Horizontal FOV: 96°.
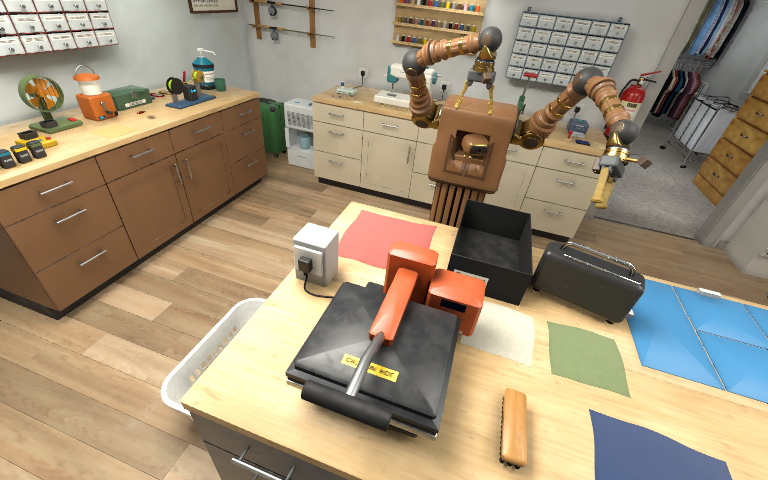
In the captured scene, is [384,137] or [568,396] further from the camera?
[384,137]

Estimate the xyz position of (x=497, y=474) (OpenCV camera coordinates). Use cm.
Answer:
(21.4, 44.1, 65.1)

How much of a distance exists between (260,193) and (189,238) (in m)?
0.768

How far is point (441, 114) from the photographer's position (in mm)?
1471

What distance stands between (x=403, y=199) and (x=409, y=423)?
258.3 centimetres

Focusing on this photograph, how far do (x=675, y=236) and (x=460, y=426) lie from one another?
11.261 feet

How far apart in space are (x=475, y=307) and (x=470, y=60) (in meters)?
2.635

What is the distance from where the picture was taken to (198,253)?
2.332 metres

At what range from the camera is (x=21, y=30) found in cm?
167.0

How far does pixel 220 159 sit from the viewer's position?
2532mm

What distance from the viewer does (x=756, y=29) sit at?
4657 mm

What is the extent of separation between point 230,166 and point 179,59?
934 mm

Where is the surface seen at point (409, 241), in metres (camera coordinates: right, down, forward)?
(0.090, 0.005, 1.226)

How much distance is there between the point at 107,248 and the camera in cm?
188.2

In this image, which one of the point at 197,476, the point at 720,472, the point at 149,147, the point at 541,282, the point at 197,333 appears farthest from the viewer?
the point at 149,147

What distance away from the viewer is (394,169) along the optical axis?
289.3cm

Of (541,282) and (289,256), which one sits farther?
(289,256)

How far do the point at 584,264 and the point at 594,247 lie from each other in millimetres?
2209

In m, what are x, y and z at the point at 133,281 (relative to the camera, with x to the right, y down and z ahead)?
(-1.503, 0.249, 2.077)

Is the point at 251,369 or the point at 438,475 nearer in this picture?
the point at 438,475

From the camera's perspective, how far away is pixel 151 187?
2.049 metres

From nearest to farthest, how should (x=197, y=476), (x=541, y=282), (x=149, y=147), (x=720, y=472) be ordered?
(x=720, y=472) < (x=541, y=282) < (x=197, y=476) < (x=149, y=147)

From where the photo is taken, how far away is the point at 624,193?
3730 mm
